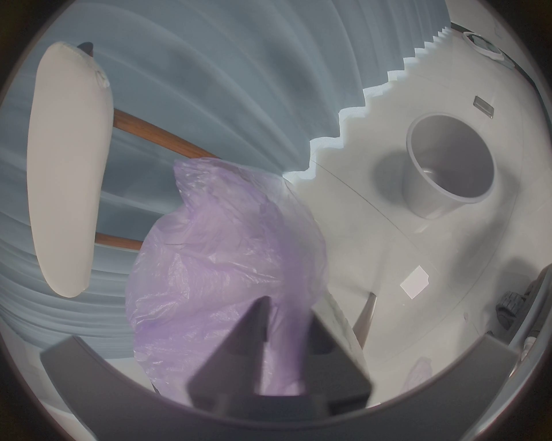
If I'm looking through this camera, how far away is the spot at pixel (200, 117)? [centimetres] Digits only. 29.7
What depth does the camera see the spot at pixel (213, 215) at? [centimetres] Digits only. 10.6
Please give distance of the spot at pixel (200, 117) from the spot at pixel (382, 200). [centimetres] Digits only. 57.5
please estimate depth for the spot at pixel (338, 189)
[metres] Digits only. 0.513
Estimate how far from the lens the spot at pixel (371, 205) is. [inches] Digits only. 17.2
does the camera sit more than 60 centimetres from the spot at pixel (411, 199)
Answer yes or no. No.
